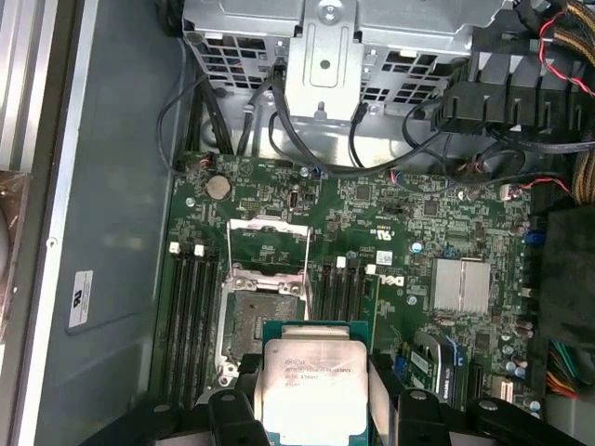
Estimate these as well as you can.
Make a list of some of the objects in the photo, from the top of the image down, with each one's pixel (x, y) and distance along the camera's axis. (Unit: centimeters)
perforated metal drive cage: [403, 51]; 24.4 cm
black cable: [188, 89]; 30.3 cm
black cable: [361, 111]; 32.0 cm
black cable: [248, 121]; 33.4 cm
black cable: [218, 125]; 33.0 cm
black cable: [511, 140]; 24.0 cm
black memory slot: [359, 278]; 30.2 cm
green motherboard: [435, 281]; 29.7 cm
black memory slot: [185, 287]; 30.7 cm
black memory slot: [207, 288]; 30.8 cm
black memory slot: [321, 301]; 30.4 cm
black memory slot: [170, 349]; 30.4 cm

